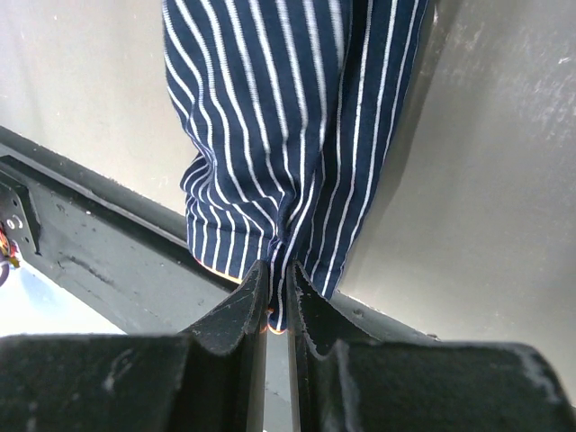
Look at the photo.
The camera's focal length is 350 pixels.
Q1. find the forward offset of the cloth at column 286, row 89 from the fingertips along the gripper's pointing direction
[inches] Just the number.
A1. 0.8

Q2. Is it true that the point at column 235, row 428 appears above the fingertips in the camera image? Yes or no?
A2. no

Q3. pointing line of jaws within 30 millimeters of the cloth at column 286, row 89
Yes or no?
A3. no

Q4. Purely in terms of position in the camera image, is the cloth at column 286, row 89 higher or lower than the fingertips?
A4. higher

